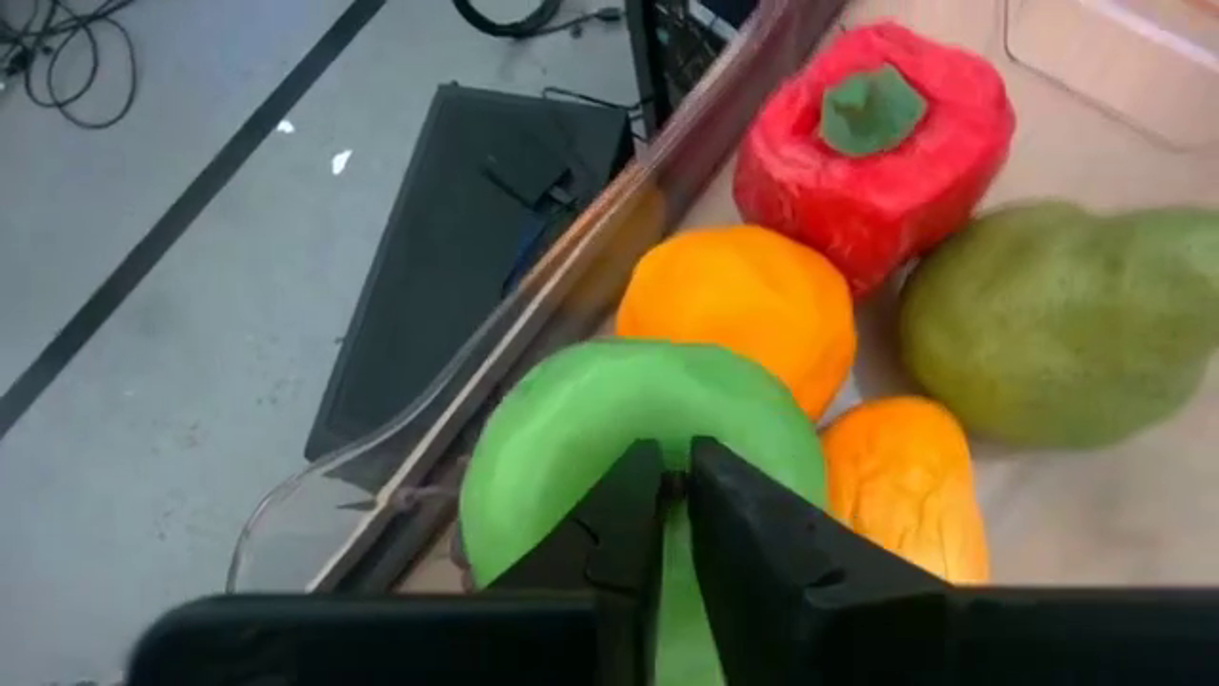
<question>need width of the red pepper at pixel (875, 141)
Answer in a sentence.</question>
<answer>Measured across, the red pepper at pixel (875, 141) comes to 65 mm.</answer>
<question>Depth of the green pear at pixel (1067, 326) from the viewer? Answer in a sentence.</question>
<answer>Seen from the camera, the green pear at pixel (1067, 326) lies at a depth of 159 mm.</answer>
<question>Find the distance between the green pear at pixel (1067, 326) and the red pepper at pixel (875, 141). Answer in a sentence.</question>
<answer>The Euclidean distance from the green pear at pixel (1067, 326) to the red pepper at pixel (875, 141) measures 70 mm.</answer>
